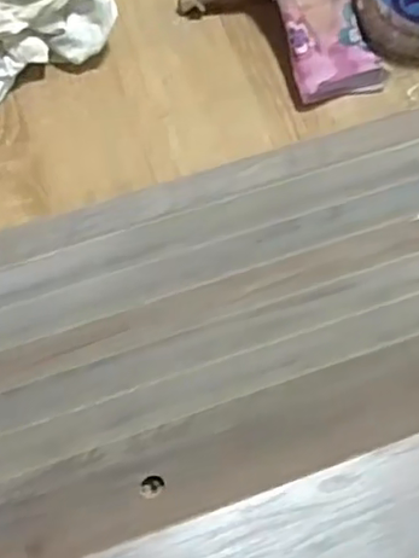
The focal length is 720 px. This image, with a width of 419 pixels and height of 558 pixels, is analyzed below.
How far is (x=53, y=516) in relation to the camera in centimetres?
38.6

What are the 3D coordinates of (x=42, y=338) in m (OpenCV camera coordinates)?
(-0.096, 0.035, 0.409)

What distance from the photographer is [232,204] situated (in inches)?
17.88

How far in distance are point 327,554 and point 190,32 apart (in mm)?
399

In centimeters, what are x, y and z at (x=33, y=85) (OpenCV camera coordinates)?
(-13.3, -14.5, 54.5)

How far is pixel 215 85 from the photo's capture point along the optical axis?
0.559m

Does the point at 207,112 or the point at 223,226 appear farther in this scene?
the point at 207,112

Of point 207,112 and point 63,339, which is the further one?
point 207,112

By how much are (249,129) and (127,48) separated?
115 millimetres

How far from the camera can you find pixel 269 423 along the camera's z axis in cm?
41.7

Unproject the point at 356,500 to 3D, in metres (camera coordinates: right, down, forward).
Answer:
(0.085, 0.129, 0.416)

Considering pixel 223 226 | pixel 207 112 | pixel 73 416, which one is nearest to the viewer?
pixel 73 416

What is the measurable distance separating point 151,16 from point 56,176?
0.163 metres

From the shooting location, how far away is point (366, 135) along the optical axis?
524 mm

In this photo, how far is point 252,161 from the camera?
513 mm

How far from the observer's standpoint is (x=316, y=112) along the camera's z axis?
554 mm

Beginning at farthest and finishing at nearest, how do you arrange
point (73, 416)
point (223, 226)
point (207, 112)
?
1. point (207, 112)
2. point (223, 226)
3. point (73, 416)

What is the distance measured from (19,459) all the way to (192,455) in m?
0.096

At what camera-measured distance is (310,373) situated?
1.354 ft

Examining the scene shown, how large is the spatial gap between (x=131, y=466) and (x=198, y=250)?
13.8 centimetres

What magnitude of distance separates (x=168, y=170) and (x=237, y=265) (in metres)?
0.113

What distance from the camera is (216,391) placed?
40.3 cm
